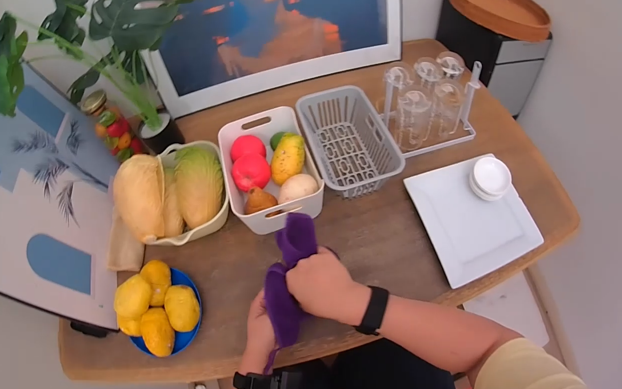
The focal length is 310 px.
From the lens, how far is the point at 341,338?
48.5cm

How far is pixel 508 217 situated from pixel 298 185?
43.4 centimetres

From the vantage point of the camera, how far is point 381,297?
0.351 meters

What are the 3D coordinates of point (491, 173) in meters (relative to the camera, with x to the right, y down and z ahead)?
(0.374, -0.038, 0.554)

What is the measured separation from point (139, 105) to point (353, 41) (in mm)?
606

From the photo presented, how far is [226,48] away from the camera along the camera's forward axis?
2.344 feet

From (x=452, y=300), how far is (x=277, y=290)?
0.323 m

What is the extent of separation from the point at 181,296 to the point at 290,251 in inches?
9.80

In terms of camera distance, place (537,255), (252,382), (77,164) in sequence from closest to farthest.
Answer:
(252,382)
(537,255)
(77,164)

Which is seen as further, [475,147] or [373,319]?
[475,147]

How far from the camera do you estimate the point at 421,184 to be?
590 millimetres

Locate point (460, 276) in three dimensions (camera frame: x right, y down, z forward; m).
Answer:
(0.272, 0.154, 0.499)

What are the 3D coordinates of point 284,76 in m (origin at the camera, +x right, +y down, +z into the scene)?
(-0.075, -0.333, 0.820)

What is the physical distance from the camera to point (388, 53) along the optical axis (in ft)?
2.720

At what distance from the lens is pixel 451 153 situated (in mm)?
658

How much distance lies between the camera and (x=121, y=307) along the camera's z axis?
1.441 feet

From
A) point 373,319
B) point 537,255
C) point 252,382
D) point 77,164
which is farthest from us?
point 77,164

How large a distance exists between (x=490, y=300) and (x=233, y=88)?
1.396m

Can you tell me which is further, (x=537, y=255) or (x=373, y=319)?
(x=537, y=255)

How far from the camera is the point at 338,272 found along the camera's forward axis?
370 mm

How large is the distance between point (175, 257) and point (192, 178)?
0.188 m

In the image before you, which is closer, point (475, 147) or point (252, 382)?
point (252, 382)

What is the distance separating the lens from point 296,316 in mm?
416
